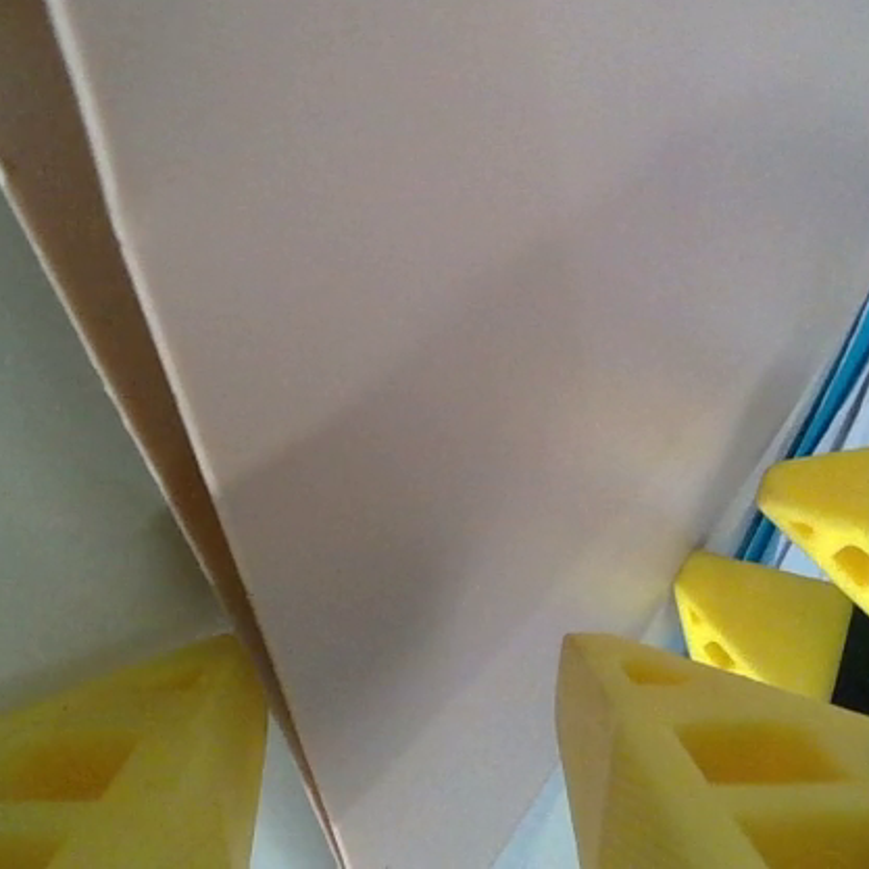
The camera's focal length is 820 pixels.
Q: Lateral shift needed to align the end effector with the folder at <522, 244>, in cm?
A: 1.6 centimeters to the right
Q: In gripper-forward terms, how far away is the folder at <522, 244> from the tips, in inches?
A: Approximately 1.9 inches
